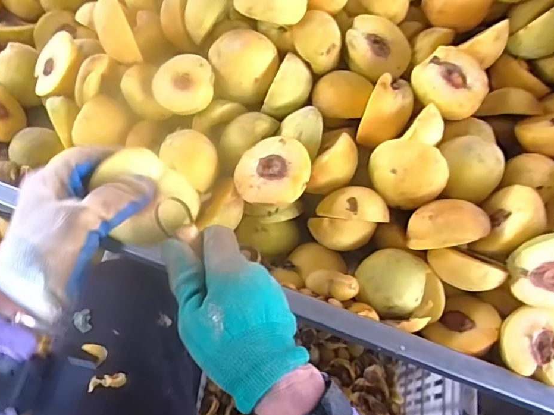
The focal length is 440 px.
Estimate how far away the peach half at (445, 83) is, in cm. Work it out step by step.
Endpoints: (415, 66), (478, 108)
Physical size ≈ 7.2 cm
Apparent size = sqrt((478 - 415)^2 + (108 - 66)^2) = 76 px
Distance from the camera = focal length * physical size / apparent size = 440 * 7.2 / 76 = 41.7 cm
